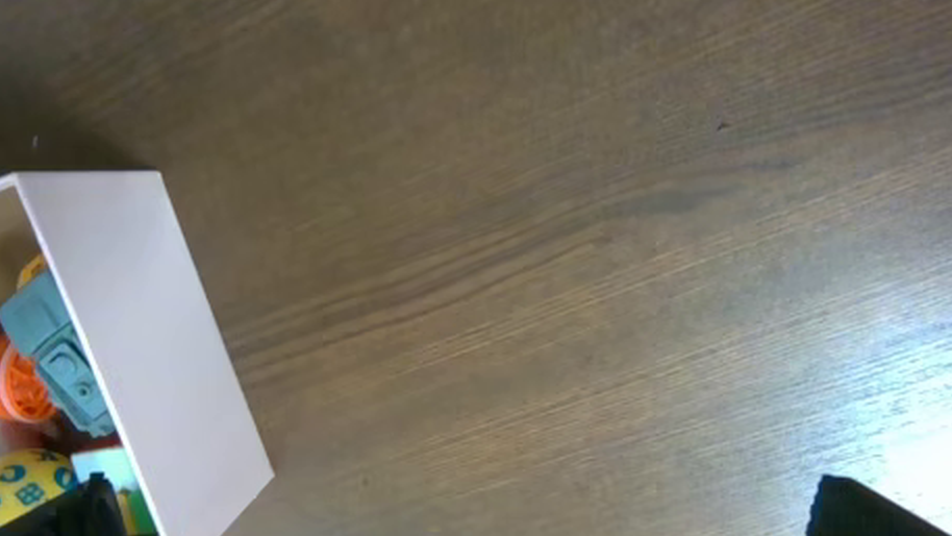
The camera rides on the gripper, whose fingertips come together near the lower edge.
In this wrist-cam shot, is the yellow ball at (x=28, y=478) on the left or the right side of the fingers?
From what I can see, left.
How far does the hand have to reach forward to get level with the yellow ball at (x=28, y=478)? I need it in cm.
18.8 cm more.
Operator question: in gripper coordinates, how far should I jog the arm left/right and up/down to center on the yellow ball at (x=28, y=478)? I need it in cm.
It's 21.2 cm to the left and 16.2 cm down in the gripper's frame.
